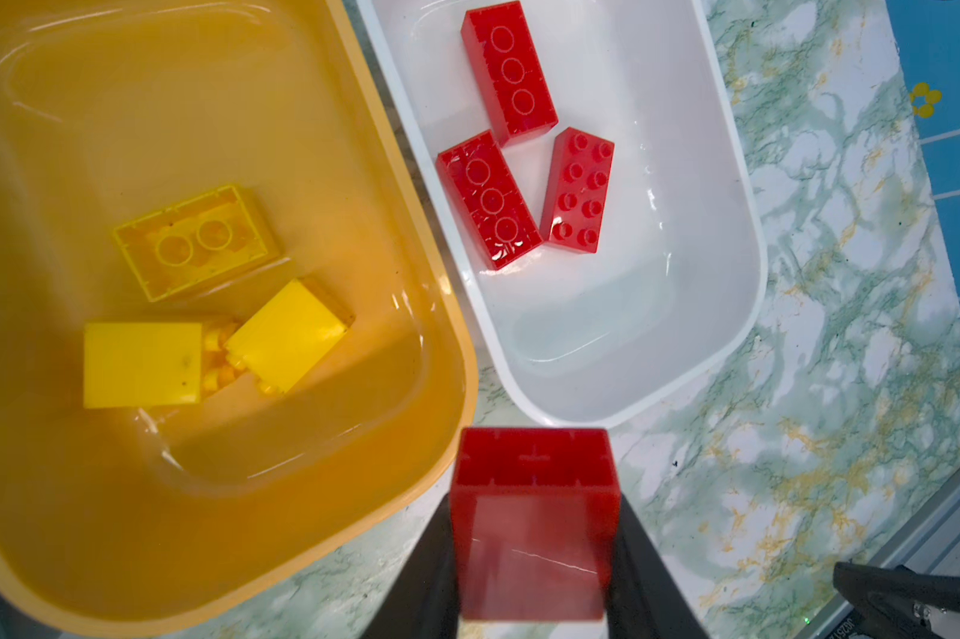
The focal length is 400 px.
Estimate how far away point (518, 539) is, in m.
0.076
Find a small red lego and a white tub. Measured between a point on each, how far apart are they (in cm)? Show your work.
Small red lego: at (496, 33), depth ≈ 21.4 cm
White tub: at (608, 325), depth ≈ 26.2 cm
Offset in the image plane ≈ 16.5 cm
Depth offset = 26.2 - 21.4 = 4.8 cm
Straight-line distance = √(offset in the image plane² + depth offset²) = √(16.5² + 4.8²) = 17.2 cm
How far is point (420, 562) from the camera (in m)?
0.070
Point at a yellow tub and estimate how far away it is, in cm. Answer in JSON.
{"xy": [140, 78], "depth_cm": 18.2}
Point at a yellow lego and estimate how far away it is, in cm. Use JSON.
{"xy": [204, 240], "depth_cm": 17.3}
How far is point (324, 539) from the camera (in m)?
0.155
